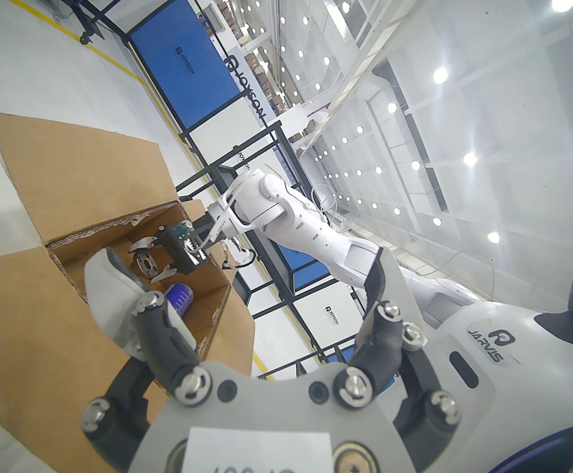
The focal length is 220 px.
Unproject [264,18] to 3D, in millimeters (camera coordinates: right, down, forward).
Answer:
(-217, -5262, 4774)

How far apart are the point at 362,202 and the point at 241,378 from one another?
733.8 centimetres

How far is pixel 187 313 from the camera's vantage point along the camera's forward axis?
1.559ft

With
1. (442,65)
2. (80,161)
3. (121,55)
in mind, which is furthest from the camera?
(442,65)

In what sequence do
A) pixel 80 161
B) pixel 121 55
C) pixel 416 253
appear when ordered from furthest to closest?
pixel 416 253
pixel 121 55
pixel 80 161

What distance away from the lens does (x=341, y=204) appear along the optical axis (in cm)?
674.9

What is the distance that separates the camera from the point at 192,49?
260.1 centimetres

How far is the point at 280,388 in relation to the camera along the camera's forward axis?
6.0 centimetres

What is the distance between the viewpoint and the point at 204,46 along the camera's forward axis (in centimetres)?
258.3

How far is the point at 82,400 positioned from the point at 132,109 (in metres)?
2.704

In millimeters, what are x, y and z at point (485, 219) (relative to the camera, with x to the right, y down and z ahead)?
(4439, -433, 4260)

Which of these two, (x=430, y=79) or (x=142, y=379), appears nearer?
(x=142, y=379)

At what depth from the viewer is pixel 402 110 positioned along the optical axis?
15.056 ft

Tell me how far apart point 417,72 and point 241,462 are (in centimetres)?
586.4

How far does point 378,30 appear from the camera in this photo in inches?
134.38

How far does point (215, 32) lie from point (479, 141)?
4.768 meters

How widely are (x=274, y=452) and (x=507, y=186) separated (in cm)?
565.3

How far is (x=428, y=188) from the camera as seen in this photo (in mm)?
5036

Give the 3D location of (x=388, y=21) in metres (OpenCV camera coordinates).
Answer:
(1.903, -3.626, 3.245)

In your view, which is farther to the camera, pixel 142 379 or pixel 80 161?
pixel 80 161

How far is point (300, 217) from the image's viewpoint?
42.5 cm

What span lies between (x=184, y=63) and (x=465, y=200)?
5744 mm

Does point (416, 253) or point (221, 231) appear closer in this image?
point (221, 231)
